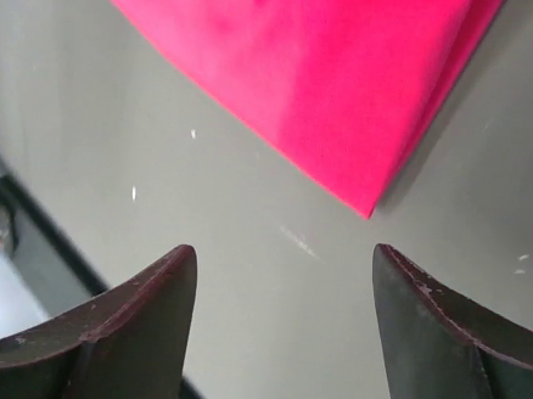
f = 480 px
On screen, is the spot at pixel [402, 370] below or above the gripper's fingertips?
below
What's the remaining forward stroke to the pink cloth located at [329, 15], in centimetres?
5.9 centimetres
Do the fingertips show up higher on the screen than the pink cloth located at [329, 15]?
no
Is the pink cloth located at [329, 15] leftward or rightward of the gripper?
right
